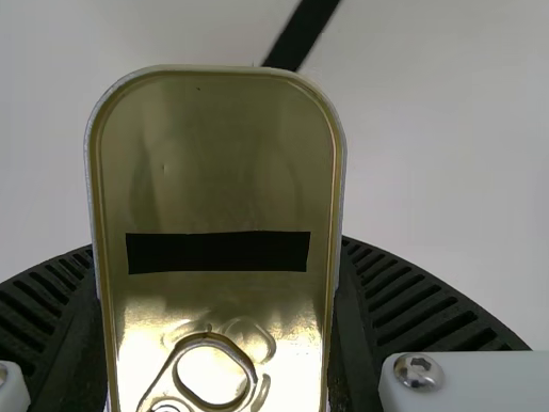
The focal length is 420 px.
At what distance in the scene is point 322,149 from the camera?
8.9 cm

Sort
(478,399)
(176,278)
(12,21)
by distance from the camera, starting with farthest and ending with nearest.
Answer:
(12,21) > (176,278) > (478,399)

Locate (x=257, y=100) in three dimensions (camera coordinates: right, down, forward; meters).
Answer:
(-0.004, -0.021, 0.086)

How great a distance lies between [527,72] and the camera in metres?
0.26

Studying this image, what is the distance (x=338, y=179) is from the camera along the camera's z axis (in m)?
0.09

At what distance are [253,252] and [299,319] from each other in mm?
19

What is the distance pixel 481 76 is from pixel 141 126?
0.764 ft

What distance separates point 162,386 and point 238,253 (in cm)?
3.5

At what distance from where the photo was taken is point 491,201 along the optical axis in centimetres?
26.6

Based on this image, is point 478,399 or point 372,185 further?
point 372,185

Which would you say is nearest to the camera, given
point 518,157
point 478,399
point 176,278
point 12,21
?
point 478,399

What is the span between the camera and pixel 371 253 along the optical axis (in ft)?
0.35

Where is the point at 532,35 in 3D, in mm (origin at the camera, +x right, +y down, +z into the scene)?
(150, -99, 253)

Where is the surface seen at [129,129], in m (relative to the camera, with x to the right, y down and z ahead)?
(-0.029, -0.015, 0.084)

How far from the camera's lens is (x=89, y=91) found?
229 mm

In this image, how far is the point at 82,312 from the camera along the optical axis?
0.08 m

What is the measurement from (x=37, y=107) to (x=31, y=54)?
2.8 cm

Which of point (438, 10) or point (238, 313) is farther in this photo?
point (438, 10)

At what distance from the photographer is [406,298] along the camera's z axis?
0.287 ft

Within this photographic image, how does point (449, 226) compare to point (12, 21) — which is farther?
point (449, 226)

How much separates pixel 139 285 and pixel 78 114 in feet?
0.58

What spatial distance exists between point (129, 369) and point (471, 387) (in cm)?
6.8

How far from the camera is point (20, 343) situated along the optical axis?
0.241 feet
